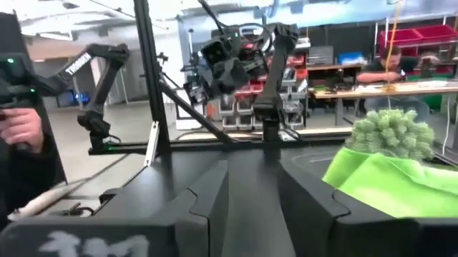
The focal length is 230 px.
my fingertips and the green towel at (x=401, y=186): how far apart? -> approximately 25.4 centimeters
